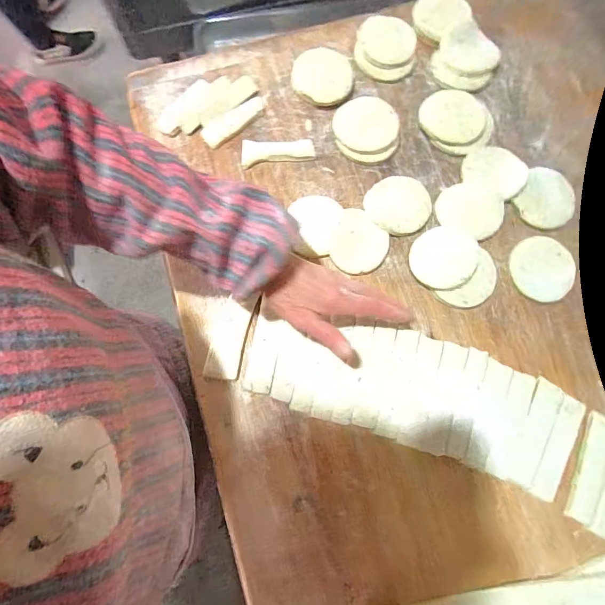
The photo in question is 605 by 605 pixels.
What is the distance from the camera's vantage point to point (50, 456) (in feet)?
0.544

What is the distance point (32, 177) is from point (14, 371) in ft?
0.442

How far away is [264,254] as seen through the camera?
30.6cm

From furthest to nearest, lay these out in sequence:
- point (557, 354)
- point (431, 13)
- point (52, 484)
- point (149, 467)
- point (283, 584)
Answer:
point (431, 13)
point (557, 354)
point (283, 584)
point (149, 467)
point (52, 484)

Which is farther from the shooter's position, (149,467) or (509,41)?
(509,41)

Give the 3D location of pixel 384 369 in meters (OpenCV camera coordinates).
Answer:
(0.091, 0.074, 0.402)

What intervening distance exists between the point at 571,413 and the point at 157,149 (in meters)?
0.483

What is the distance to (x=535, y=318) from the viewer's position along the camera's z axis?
423mm

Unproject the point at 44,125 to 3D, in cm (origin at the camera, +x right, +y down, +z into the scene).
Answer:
(-16.3, -11.2, 23.1)

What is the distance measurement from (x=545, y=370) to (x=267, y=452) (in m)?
0.321

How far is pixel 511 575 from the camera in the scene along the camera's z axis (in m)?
0.364

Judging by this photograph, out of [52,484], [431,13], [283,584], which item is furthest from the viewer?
[431,13]

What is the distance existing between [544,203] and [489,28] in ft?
0.901

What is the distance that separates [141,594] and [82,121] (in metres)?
0.319

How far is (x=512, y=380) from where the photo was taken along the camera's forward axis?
0.402 m

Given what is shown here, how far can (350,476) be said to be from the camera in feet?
1.268

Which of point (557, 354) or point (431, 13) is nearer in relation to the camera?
point (557, 354)

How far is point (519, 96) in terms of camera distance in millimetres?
491

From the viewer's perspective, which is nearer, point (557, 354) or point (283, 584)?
point (283, 584)

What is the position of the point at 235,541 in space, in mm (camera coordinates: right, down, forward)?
(-67, 238, 363)

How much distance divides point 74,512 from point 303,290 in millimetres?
230

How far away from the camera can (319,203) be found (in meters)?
0.443

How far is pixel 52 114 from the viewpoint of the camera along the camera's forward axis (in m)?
0.233
